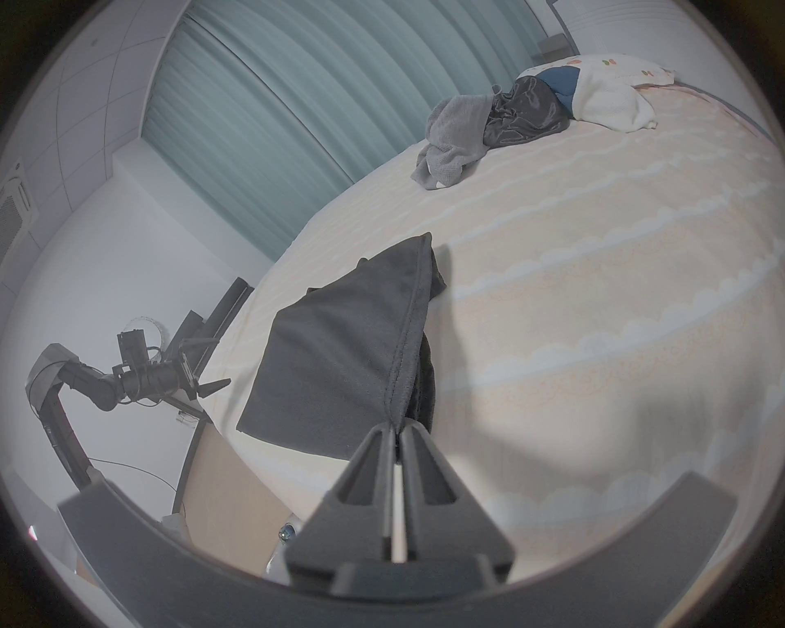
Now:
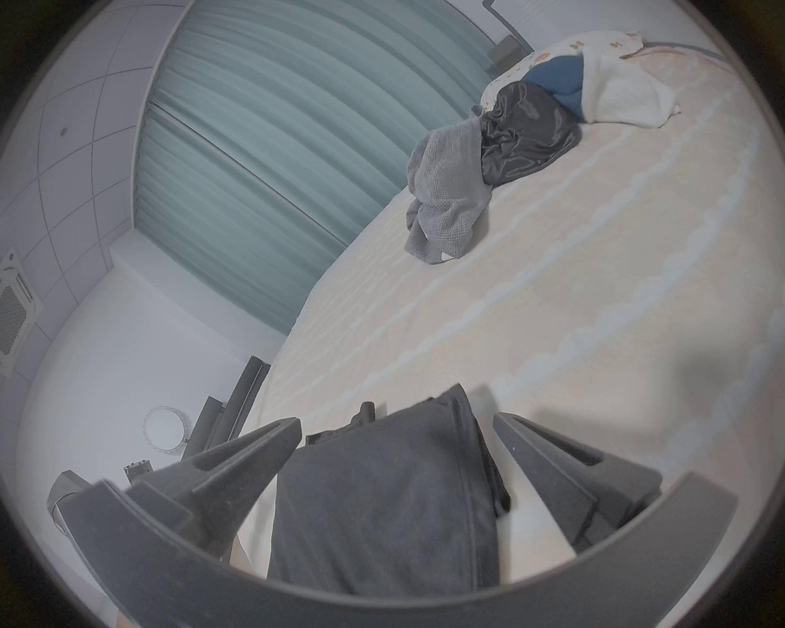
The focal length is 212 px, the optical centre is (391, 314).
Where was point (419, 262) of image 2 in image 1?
[419, 188]
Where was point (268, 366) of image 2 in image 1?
[253, 286]
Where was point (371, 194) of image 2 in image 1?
[389, 138]
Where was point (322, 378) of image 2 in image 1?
[321, 267]
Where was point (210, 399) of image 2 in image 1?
[191, 313]
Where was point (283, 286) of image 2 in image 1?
[282, 212]
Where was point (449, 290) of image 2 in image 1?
[436, 202]
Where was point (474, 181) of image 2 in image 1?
[475, 139]
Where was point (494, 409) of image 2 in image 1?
[446, 251]
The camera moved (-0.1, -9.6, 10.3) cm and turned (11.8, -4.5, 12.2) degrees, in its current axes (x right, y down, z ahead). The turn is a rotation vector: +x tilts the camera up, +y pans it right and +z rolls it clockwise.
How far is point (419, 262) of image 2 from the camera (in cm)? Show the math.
Same point in image 1: (419, 188)
Lens distortion: too large to triangulate
Depth by eye ≈ 32.9 cm
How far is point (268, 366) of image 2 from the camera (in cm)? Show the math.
Same point in image 1: (253, 286)
Lens distortion: too large to triangulate
Depth by eye ≈ 223.9 cm
